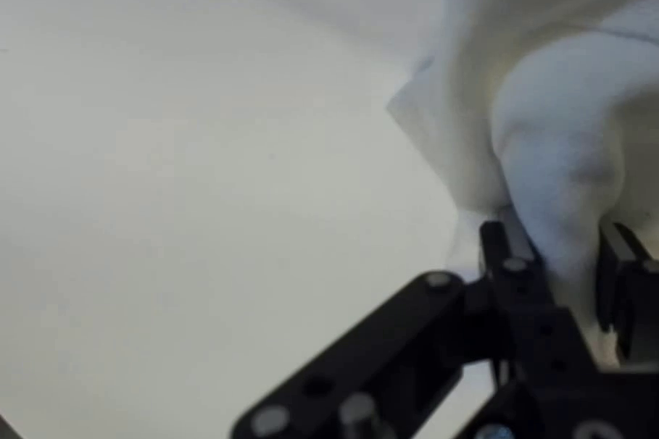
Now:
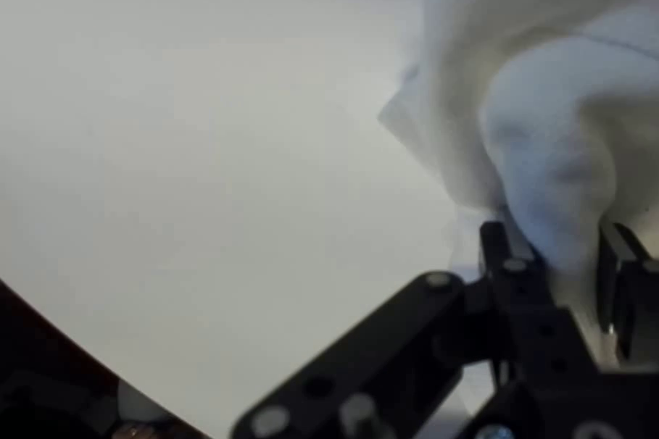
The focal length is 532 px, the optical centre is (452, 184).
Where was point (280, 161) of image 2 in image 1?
[231, 286]
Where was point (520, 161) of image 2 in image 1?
moved
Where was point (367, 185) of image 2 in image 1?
[300, 317]
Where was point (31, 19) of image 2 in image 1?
[48, 146]
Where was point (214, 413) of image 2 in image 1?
out of view
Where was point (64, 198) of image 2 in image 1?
[24, 278]
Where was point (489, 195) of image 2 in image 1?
moved
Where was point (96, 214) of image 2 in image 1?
[51, 296]
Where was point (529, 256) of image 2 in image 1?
on the gripper
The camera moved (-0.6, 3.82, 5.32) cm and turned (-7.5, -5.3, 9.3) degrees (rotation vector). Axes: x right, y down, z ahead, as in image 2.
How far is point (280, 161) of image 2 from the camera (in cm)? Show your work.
Same point in image 1: (231, 286)
Lens distortion: small
Corrected for the turn = (231, 286) rotated by (7.5, 5.3, -9.3) degrees = (303, 242)
Disparity in y = 242 - 161 = 81 px
Pixels from centre = 242 - 184 = 58 px
Depth = (focal length × move down - pixels from centre × move ahead) / disparity = (532 × 3.82 - 58 × 5.32) / 81 = (2032.24 - 308.56) / 81 = 1723.68 / 81 = 21.3 cm
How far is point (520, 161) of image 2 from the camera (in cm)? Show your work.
Same point in image 1: it moved, so can't triangulate
Depth by eye ≈ 14.7 cm
